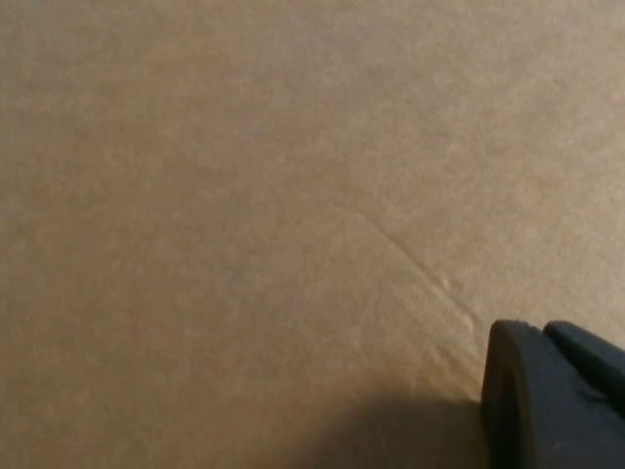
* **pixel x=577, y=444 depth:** 7cm.
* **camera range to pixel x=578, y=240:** 15cm.
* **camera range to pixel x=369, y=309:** 13cm.
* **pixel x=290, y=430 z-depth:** 12cm.
